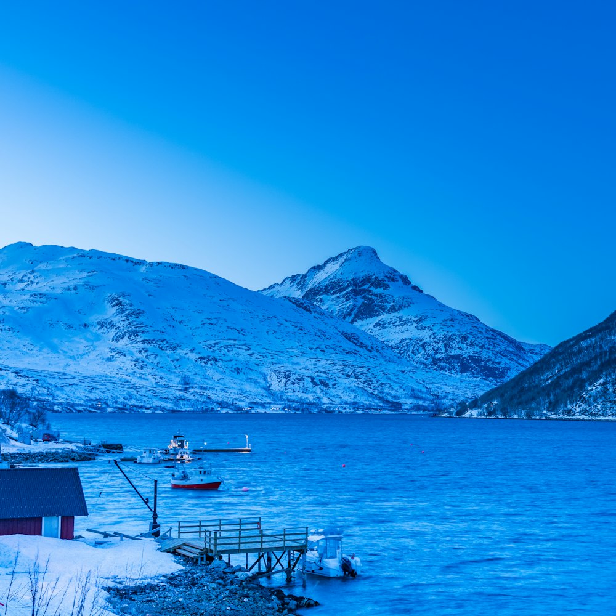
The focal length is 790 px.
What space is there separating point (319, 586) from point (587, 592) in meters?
16.3

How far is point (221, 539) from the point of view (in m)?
53.5

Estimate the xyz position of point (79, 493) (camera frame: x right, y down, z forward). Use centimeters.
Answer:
(-1435, 1164, 4953)

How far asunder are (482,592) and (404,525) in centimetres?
2341

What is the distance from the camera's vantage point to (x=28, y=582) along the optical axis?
3747 cm

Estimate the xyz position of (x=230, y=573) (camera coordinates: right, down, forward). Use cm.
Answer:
(-446, 1519, 4512)

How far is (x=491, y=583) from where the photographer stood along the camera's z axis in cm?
4938

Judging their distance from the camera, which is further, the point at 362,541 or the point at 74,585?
the point at 362,541

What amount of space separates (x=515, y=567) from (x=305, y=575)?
1483 cm

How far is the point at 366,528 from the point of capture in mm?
68188

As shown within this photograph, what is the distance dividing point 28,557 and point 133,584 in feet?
19.2

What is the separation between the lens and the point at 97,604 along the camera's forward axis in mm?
35438

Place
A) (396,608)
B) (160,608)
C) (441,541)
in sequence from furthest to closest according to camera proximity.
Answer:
(441,541) > (396,608) > (160,608)

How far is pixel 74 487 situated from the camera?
162 ft

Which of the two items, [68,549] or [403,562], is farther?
[403,562]

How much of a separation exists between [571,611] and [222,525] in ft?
74.3

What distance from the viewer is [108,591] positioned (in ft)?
128

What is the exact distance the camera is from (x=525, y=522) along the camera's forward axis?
241 feet

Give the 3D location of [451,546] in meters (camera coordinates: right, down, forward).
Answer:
(11.11, 18.38, 60.81)

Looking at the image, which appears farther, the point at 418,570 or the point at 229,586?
the point at 418,570

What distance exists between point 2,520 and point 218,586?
1397 cm

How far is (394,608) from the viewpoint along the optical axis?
43906 mm

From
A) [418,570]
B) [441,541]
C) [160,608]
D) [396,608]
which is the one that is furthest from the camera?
[441,541]
